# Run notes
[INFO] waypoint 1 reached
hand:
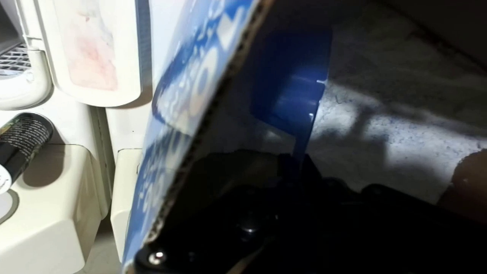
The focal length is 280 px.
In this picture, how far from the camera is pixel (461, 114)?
10.1 in
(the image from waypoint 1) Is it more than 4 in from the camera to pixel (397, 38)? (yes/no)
yes
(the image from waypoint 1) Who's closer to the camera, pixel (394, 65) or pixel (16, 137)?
pixel (394, 65)
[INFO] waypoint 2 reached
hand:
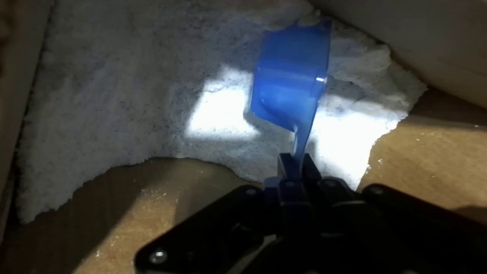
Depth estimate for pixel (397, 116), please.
10.7 in
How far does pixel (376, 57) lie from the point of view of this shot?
8.1 in
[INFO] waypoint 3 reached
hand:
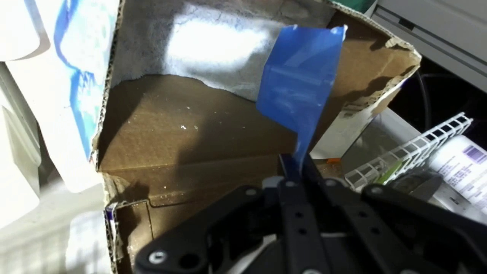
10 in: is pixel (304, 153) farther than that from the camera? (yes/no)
no
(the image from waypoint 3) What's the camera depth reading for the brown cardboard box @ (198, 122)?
12.6 in
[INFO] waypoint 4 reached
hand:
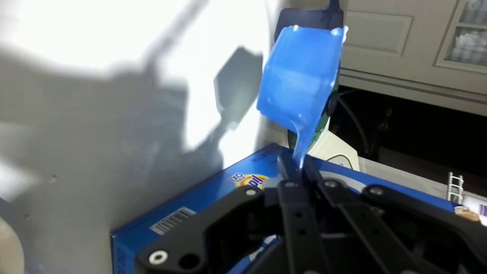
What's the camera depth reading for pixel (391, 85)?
65.8 in
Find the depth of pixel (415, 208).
4.2 in
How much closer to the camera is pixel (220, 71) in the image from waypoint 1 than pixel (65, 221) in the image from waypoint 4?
4.4 in
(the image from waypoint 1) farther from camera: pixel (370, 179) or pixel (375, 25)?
pixel (370, 179)
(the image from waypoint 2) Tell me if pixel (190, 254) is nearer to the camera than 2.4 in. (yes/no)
no
